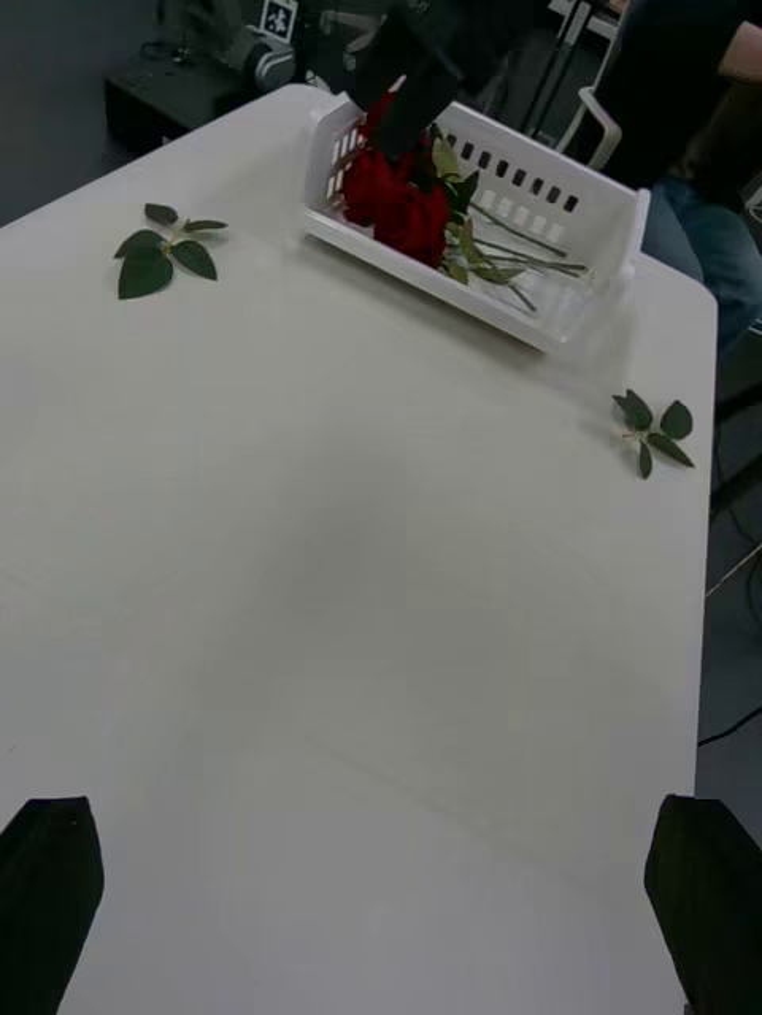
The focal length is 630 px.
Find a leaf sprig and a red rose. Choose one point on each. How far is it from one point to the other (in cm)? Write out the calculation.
Leaf sprig: at (146, 262), depth ≈ 58.8 cm
Red rose: at (413, 224), depth ≈ 67.7 cm
Gap in the image plane ≈ 26.9 cm
Depth gap = 67.7 - 58.8 = 8.9 cm
Total distance = √(gap in the image plane² + depth gap²) = √(26.9² + 8.9²) = 28.3 cm
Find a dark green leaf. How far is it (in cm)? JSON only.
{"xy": [191, 256], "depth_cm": 61.9}
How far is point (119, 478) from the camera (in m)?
0.453
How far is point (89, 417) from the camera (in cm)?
47.7
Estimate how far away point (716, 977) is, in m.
0.088
